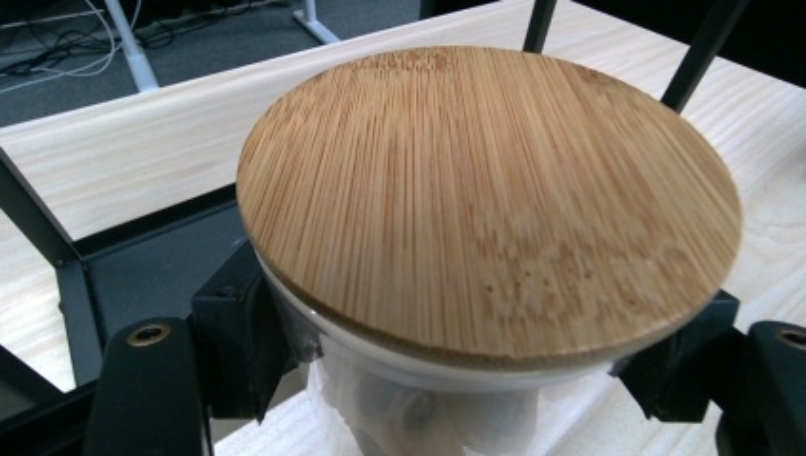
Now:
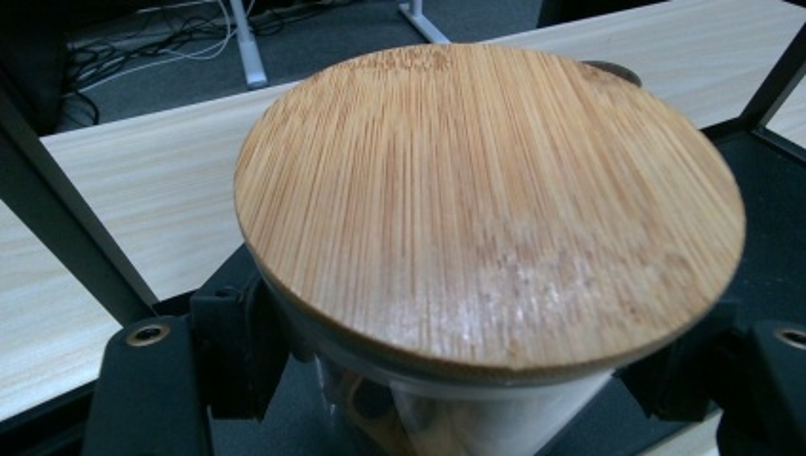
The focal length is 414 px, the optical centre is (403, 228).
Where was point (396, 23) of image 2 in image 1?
[292, 30]
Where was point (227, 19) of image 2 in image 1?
[109, 33]
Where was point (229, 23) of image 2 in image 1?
[112, 37]
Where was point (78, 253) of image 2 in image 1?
[12, 196]
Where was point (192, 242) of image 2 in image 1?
[99, 211]
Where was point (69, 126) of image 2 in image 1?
out of view
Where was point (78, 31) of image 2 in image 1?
out of view
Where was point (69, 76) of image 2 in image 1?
out of view
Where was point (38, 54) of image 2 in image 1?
out of view
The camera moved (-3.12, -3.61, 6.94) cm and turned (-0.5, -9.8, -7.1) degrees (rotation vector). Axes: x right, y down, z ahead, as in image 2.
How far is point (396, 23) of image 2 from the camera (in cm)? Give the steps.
In image 1: (292, 30)
Lens distortion: small
With the camera's turn undone = (292, 30) rotated by (0.5, 9.8, 7.1) degrees = (389, 23)
Parallax in x = 389 - 396 = -7 px, too small to triangulate
Depth by eye ≈ 183.0 cm
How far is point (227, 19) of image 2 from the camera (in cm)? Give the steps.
In image 1: (109, 33)
Lens distortion: small
With the camera's turn undone = (109, 33) rotated by (0.5, 9.8, 7.1) degrees = (227, 19)
Parallax in x = 227 - 227 = 0 px, too small to triangulate
Depth by eye ≈ 174.5 cm
